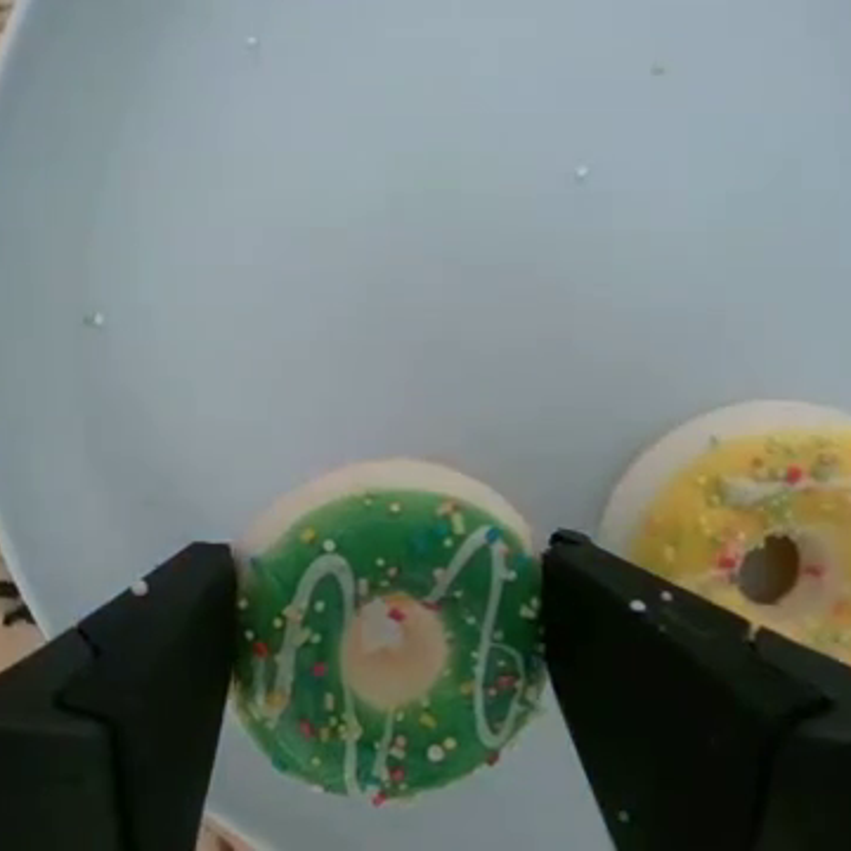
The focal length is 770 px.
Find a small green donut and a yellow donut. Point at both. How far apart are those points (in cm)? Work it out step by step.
Small green donut: pixel (386, 627), depth ≈ 9.0 cm
Yellow donut: pixel (785, 563), depth ≈ 10.6 cm
Difference in the image plane ≈ 5.7 cm
Depth difference = 10.6 - 9.0 = 1.6 cm
Distance = √(difference in the image plane² + depth difference²) = √(5.7² + 1.6²) = 5.9 cm
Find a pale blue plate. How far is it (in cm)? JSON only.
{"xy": [334, 213], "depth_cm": 11.9}
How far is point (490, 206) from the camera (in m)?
0.117
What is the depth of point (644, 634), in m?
0.077
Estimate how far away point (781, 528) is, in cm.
10.3
